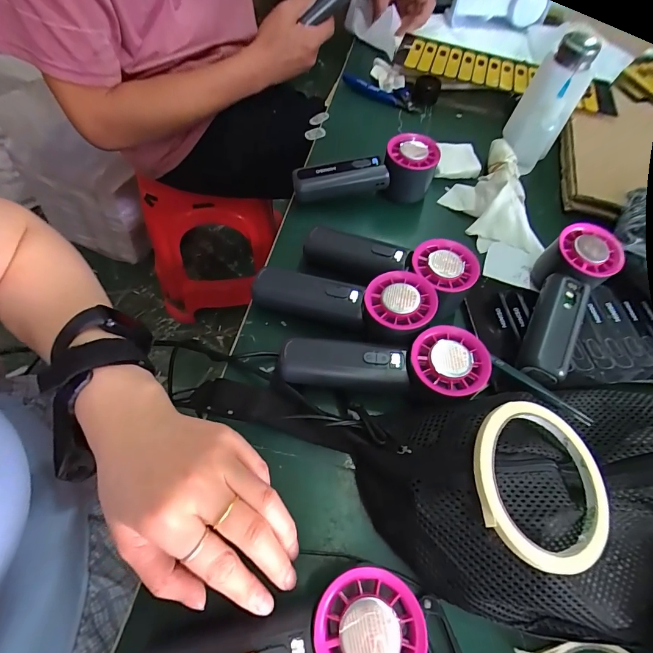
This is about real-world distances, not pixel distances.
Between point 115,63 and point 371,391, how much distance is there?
55.1 cm

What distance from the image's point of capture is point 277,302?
1.067ft

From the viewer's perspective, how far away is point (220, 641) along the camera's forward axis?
203 mm

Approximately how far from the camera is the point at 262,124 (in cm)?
55.3

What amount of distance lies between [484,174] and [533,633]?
1.472 feet

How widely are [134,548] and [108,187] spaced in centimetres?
93.5

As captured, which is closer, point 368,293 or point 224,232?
point 368,293

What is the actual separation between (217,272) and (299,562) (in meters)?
1.140

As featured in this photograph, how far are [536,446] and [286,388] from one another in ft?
0.588

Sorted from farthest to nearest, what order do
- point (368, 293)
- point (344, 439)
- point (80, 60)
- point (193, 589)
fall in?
1. point (80, 60)
2. point (368, 293)
3. point (344, 439)
4. point (193, 589)

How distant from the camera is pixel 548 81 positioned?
0.424 metres

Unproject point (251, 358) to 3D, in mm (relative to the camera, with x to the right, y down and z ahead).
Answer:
(-64, 27, 314)

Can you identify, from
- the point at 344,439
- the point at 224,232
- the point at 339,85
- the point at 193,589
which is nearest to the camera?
the point at 193,589

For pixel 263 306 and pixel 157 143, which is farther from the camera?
pixel 157 143

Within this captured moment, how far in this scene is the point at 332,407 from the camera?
0.306 meters

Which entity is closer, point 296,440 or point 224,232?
point 296,440

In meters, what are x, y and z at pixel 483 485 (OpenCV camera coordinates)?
(0.089, 0.091, 0.211)

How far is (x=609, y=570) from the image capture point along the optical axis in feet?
0.746

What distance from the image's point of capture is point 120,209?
93.5 centimetres

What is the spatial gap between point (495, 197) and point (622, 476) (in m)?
0.298

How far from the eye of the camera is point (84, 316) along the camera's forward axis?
0.258 metres

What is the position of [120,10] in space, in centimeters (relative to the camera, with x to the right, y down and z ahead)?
(-25.5, -39.1, 45.7)

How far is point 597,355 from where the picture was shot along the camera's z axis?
0.339 meters
